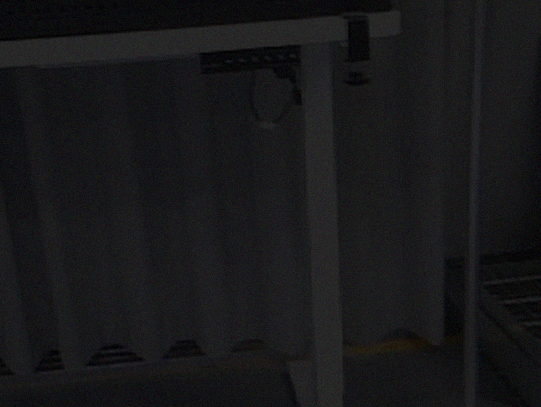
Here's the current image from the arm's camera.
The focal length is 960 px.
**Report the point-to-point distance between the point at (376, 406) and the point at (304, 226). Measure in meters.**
Roughly 0.40 m.

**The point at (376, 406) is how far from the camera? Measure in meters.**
It's 1.94 m away.

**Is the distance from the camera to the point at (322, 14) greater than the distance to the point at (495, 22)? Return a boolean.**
False

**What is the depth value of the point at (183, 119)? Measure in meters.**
1.94 m, roughly.

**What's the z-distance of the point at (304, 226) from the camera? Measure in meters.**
Roughly 2.04 m from the viewpoint.

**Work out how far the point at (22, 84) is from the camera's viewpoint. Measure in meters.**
Roughly 1.87 m from the viewpoint.

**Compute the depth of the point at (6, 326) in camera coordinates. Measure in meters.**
Around 2.02 m.

